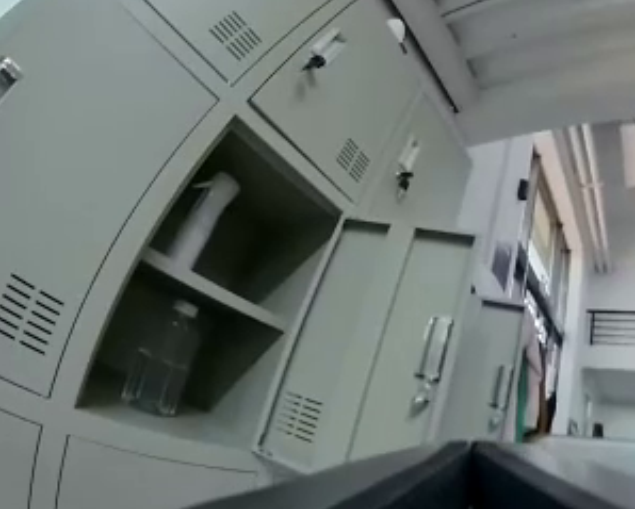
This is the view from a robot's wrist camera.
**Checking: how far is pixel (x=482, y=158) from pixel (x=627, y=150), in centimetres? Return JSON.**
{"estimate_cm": 369}

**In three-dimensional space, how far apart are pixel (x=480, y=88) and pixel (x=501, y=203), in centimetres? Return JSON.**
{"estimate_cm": 89}

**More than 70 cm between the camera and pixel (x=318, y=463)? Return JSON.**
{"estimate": false}

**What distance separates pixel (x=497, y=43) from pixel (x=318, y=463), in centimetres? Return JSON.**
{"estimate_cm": 200}

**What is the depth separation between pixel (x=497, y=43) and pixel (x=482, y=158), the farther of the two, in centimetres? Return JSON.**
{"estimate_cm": 57}

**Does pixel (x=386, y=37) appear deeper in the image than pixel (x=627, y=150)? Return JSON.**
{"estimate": false}

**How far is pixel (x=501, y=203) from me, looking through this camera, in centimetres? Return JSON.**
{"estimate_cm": 214}

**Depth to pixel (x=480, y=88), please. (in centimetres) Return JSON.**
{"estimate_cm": 169}

